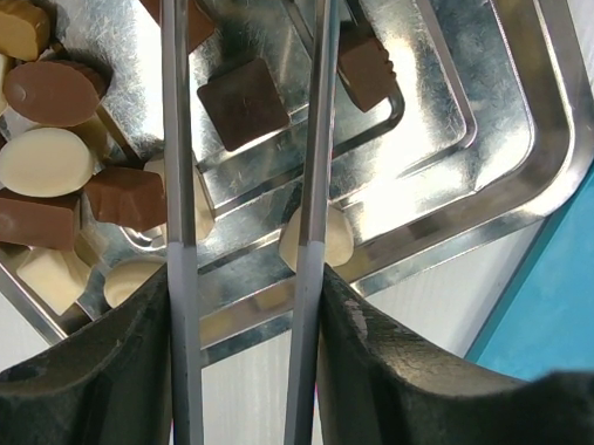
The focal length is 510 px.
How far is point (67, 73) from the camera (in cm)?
18.3
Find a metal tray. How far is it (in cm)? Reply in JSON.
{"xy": [463, 158], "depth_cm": 21.4}
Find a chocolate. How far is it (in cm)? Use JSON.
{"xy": [239, 96], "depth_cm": 18.5}
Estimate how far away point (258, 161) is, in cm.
21.5
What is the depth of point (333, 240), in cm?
21.5
